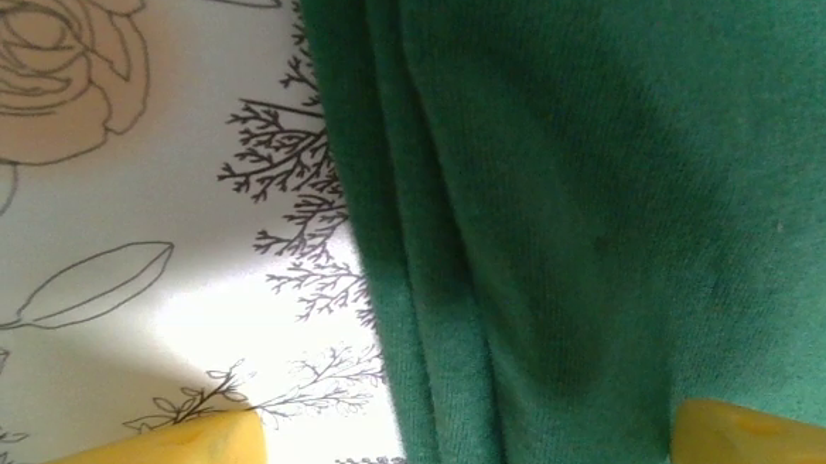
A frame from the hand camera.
How far is the green cloth at (637, 167) from the end effector fingertips?
5.1 centimetres.
